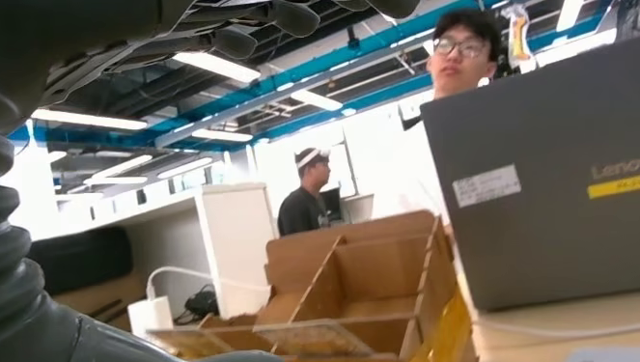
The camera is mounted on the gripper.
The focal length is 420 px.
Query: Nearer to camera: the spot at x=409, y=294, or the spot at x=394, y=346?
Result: the spot at x=394, y=346
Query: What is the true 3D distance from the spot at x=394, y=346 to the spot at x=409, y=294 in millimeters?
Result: 102 millimeters
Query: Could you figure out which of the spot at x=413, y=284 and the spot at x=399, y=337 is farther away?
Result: the spot at x=413, y=284
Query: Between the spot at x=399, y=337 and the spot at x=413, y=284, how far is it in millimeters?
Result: 101 millimeters
